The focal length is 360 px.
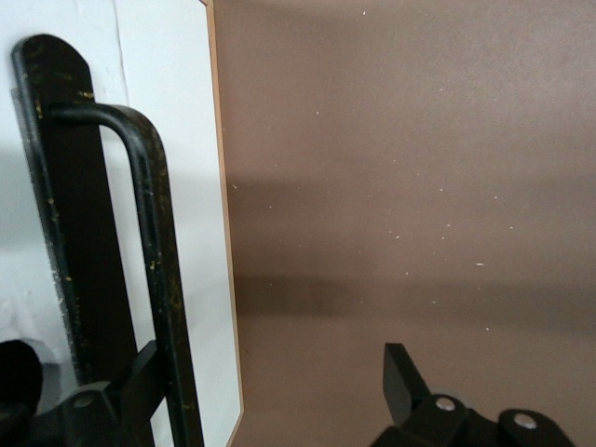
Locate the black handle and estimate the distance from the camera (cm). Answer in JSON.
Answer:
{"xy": [154, 233], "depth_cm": 11.8}

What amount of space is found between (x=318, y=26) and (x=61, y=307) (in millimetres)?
222

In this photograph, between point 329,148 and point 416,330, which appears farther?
point 416,330

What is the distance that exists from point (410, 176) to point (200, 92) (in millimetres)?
154

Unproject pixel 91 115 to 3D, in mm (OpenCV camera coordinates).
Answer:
(-68, -36, 116)

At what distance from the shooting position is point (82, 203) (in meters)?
0.131

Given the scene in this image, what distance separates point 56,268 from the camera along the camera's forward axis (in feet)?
0.412

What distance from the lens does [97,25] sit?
0.144 meters

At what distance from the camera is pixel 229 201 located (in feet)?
0.931

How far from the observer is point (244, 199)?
28.1 centimetres

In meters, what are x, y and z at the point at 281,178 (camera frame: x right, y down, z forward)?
(-0.014, -0.037, 0.272)

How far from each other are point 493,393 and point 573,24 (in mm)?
263

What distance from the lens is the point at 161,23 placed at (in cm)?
18.9

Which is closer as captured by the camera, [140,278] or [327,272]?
[140,278]

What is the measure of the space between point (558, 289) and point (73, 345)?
29.5cm

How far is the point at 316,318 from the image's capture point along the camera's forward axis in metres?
0.295

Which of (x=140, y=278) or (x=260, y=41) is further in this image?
(x=260, y=41)

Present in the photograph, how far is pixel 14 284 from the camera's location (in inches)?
4.43
